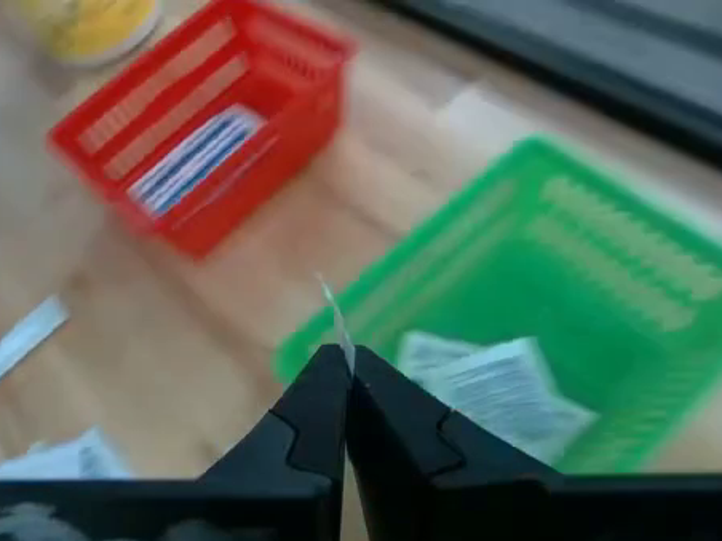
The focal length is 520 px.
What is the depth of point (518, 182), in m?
0.234
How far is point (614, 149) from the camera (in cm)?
27.4
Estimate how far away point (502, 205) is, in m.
0.239
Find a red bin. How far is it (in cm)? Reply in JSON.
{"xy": [246, 56], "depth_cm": 34.9}
